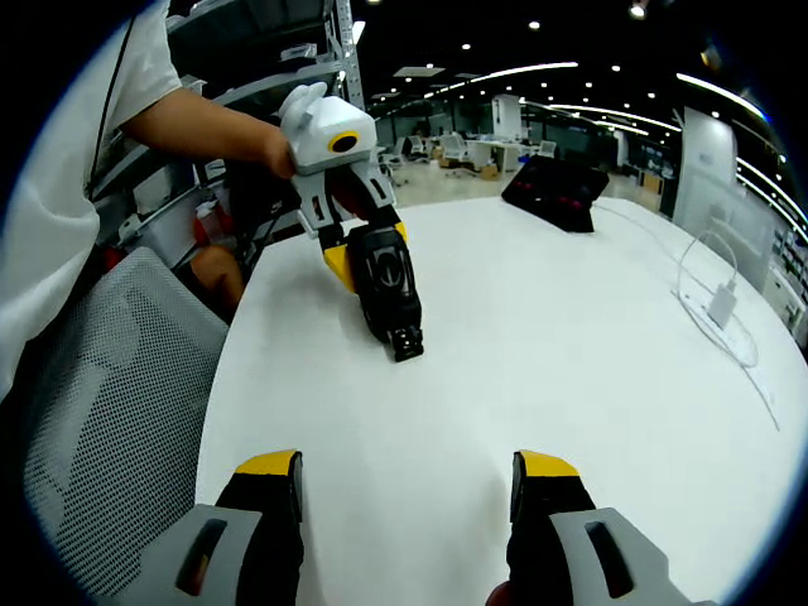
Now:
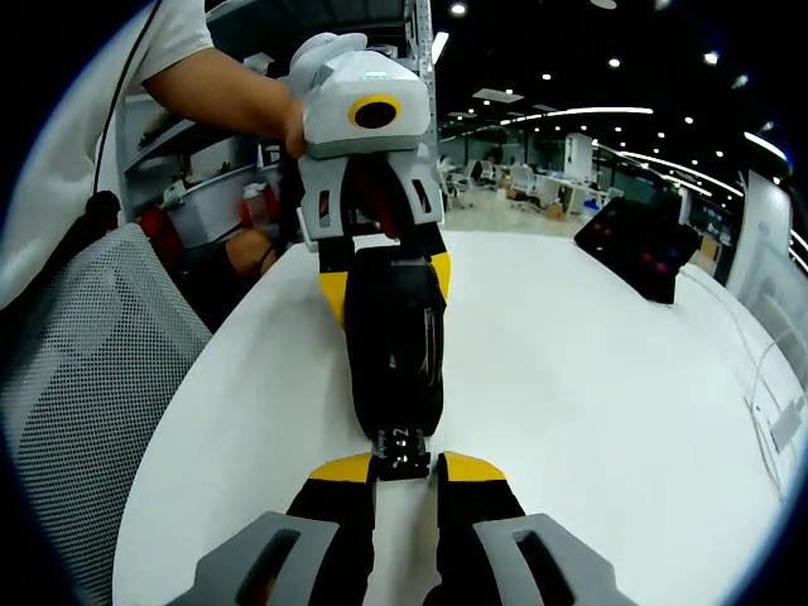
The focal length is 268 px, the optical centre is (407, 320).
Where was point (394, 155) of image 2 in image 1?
[355, 165]
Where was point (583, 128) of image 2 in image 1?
[509, 88]
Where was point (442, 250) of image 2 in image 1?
[399, 221]
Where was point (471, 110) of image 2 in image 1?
[394, 89]
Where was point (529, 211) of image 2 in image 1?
[465, 176]
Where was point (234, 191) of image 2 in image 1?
[186, 213]
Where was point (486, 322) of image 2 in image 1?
[437, 266]
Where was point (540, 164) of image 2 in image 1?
[469, 130]
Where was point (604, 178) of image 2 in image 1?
[535, 133]
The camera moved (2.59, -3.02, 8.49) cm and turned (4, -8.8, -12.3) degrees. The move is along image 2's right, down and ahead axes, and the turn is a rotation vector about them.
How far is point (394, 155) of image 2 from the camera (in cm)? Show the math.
Same point in image 1: (355, 165)
Lens distortion: too large to triangulate
Depth by eye: about 15.6 cm
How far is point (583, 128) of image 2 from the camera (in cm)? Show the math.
Same point in image 1: (509, 88)
Lens distortion: too large to triangulate
Depth by eye: about 345.9 cm
